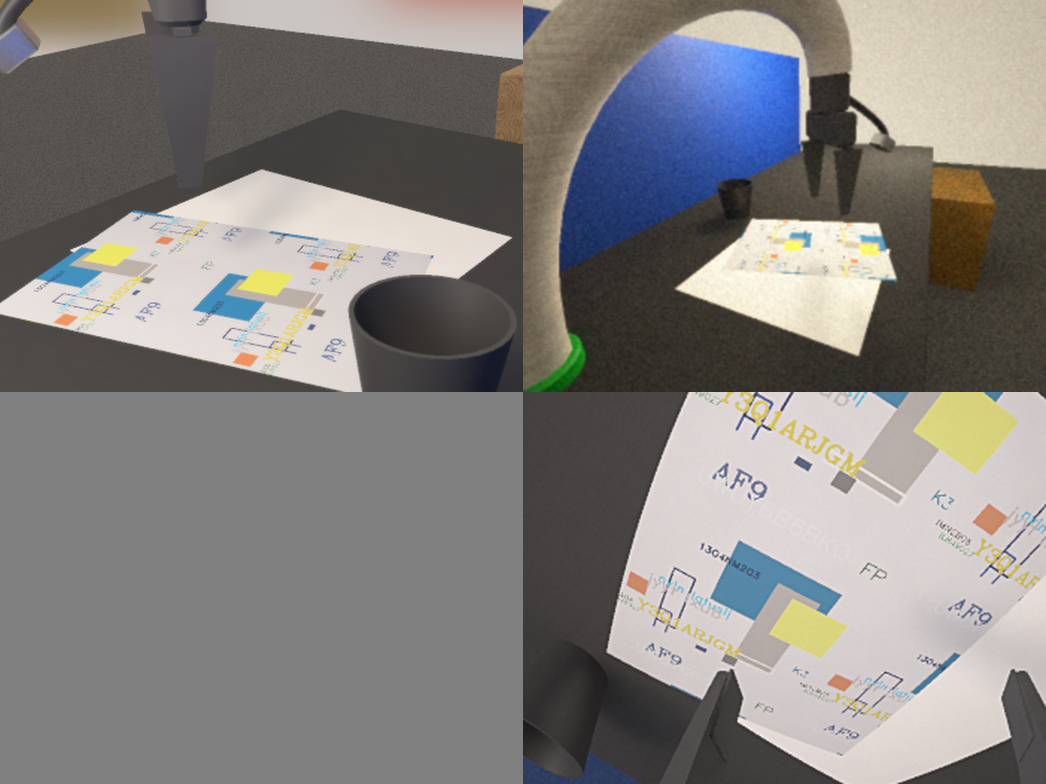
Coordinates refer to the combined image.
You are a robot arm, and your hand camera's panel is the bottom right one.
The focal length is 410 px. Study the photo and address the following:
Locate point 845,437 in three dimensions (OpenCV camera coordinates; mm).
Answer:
(26, -68, 175)

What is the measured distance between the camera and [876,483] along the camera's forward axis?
185 millimetres

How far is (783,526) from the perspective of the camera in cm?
20.9

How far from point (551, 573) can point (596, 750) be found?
0.26 metres

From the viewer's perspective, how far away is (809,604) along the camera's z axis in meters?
0.24

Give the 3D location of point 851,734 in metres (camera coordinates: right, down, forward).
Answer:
(0.050, 0.116, 0.308)

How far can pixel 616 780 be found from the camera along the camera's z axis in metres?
0.55

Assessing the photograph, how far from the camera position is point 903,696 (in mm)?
272

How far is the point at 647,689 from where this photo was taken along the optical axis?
32.0 centimetres

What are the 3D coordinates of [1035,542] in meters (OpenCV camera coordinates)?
(0.130, -0.024, 0.185)

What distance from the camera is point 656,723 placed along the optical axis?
351 millimetres

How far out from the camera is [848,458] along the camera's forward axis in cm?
18.1

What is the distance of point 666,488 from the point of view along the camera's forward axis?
0.21 m
